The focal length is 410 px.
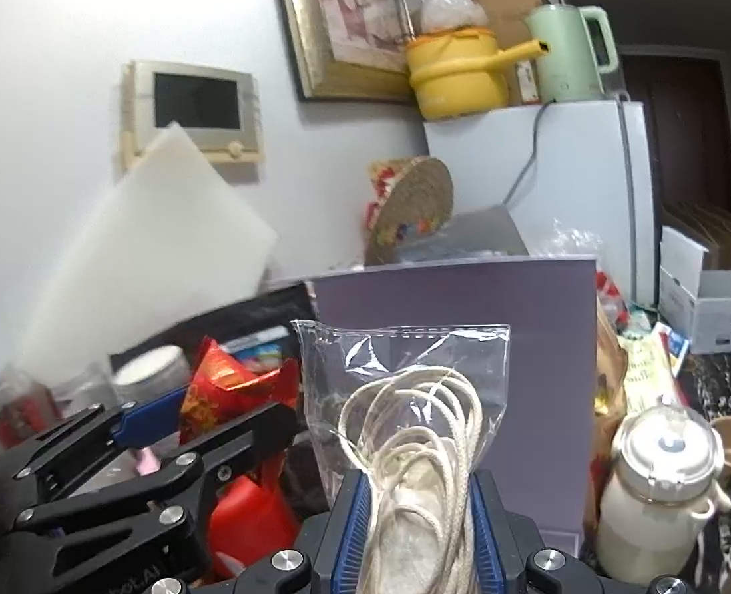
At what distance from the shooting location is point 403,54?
921 millimetres

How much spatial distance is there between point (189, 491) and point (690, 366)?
69.8 cm

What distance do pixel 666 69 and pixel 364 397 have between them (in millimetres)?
3842

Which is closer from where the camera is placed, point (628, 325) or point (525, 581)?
point (525, 581)

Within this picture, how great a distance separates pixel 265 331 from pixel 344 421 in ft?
0.816

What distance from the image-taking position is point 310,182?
72.3cm

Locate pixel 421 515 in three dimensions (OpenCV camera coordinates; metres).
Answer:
(0.015, 0.062, 0.105)

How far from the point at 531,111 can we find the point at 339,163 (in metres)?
0.426

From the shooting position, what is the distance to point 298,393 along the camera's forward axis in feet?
0.530

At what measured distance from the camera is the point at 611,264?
0.797m

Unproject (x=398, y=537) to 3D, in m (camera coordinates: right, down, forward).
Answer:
(0.008, 0.070, 0.105)

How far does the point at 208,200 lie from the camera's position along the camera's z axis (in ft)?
1.692

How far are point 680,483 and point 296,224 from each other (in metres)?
0.647

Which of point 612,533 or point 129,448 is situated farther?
point 612,533

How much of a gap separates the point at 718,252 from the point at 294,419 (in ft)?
3.155

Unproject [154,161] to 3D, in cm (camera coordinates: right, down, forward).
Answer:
(-26.1, -17.6, 44.2)

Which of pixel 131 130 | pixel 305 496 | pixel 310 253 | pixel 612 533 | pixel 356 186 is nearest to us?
pixel 612 533

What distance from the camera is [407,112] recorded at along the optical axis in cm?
102.0

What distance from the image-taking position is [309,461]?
380 millimetres

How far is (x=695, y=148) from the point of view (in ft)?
8.039

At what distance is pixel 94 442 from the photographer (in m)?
0.140

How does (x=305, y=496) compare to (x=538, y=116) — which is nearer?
(x=305, y=496)

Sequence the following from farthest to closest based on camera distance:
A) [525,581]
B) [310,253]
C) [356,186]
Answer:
[356,186] > [310,253] > [525,581]
